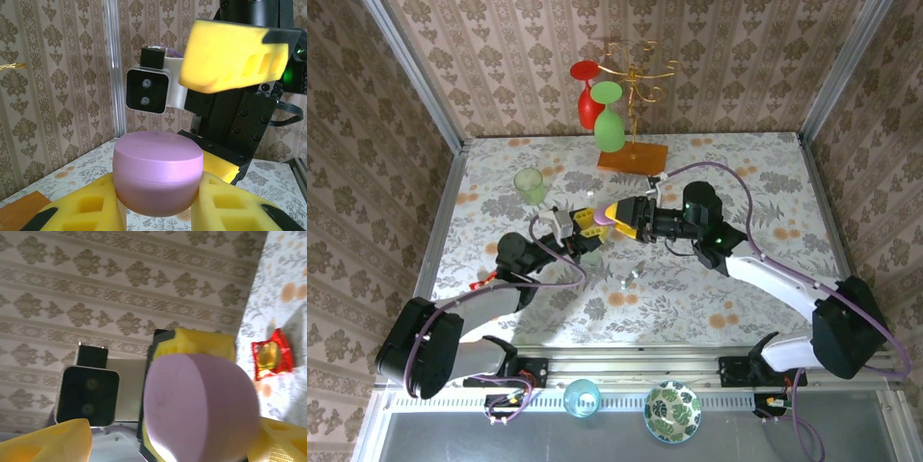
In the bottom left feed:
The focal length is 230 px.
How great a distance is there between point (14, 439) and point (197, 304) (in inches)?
25.00

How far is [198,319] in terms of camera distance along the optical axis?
26.84 inches

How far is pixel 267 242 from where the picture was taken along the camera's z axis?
21.24 inches

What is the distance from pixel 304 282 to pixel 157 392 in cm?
43.5

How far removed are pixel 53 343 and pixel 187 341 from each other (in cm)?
62.3

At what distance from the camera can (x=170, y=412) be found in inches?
3.23

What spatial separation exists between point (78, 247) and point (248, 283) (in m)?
0.482

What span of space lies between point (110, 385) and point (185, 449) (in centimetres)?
10.6

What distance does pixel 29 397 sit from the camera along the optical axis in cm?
70.9

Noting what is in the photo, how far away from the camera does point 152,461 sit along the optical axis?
13.2 cm

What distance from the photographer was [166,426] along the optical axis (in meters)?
0.083

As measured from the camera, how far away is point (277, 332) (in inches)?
16.62

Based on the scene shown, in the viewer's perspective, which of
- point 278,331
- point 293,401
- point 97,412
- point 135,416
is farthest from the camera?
point 278,331

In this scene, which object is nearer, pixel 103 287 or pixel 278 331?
pixel 278 331

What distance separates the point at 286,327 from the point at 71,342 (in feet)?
1.797

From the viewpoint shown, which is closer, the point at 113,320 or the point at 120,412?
the point at 120,412

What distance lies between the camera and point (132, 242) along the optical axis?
1.975ft

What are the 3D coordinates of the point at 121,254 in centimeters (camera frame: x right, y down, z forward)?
(-8.4, -24.4, 60.9)

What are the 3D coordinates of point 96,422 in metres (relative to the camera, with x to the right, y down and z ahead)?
(-0.041, 0.053, 0.167)

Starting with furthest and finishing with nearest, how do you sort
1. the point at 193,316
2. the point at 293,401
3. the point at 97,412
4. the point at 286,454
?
the point at 193,316 → the point at 293,401 → the point at 97,412 → the point at 286,454

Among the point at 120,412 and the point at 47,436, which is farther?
the point at 120,412

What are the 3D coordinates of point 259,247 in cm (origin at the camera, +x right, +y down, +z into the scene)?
(30.3, -28.2, 63.1)

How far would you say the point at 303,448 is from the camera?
71 millimetres
